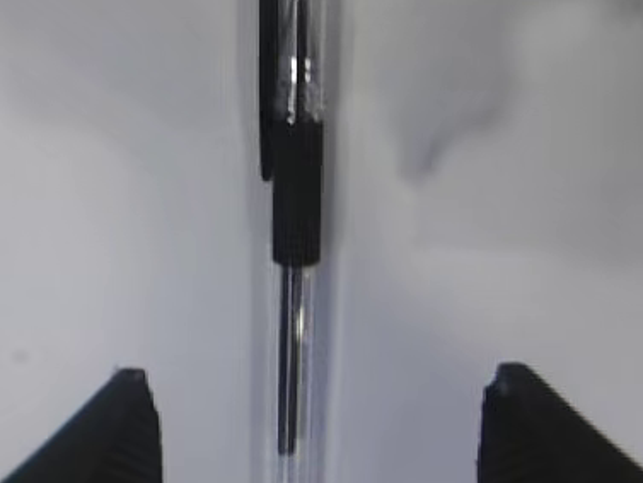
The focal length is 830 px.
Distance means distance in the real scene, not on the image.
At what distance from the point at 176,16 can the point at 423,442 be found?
108 millimetres

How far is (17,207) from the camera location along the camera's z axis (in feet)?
0.585

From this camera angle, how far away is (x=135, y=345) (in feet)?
0.617

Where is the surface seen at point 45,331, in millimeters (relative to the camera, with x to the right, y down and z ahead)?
(-61, 20, 188)

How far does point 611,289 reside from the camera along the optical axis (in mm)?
180

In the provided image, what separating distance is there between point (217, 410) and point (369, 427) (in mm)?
35

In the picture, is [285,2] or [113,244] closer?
[285,2]

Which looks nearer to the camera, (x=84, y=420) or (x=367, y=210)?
(x=84, y=420)

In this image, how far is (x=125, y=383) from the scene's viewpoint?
0.110 m

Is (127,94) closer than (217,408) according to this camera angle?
Yes

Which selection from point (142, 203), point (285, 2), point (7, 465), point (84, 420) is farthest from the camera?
point (7, 465)

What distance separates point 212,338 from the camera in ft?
0.612

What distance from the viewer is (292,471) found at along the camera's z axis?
0.197 m

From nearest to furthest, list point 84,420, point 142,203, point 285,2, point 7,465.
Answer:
point 84,420 → point 285,2 → point 142,203 → point 7,465

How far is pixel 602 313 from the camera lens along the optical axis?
0.181 m

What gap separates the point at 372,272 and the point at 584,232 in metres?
0.045

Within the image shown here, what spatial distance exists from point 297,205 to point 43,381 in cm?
7.3

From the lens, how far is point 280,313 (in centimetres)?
18.3

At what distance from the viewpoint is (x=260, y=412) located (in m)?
0.192

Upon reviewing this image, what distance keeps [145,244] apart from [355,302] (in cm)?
4.7

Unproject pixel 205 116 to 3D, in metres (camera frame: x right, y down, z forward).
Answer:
(-0.024, -0.026, 0.171)

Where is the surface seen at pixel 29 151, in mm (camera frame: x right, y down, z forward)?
(-61, -19, 174)
